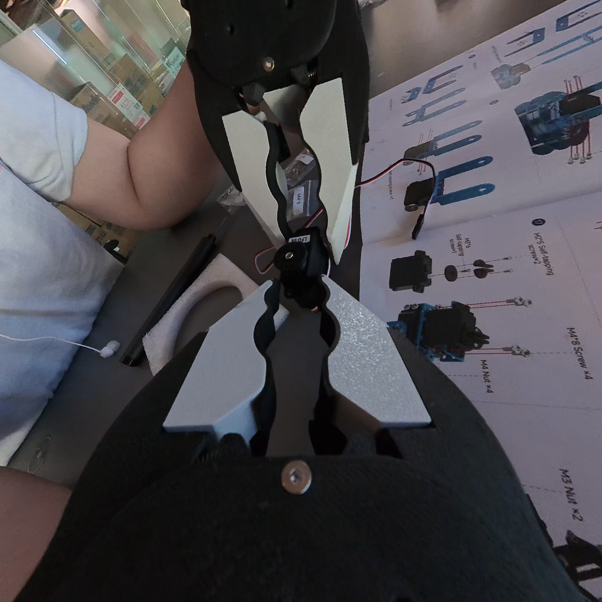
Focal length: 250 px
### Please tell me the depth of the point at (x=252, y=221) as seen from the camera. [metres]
0.276

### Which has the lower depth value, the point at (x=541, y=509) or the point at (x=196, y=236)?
point at (x=541, y=509)

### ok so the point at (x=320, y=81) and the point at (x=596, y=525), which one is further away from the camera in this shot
point at (x=320, y=81)

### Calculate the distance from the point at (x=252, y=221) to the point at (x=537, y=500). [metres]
0.280

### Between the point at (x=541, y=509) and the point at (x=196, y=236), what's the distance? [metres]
0.358

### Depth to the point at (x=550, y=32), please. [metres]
0.192

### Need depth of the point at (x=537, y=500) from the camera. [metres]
0.091

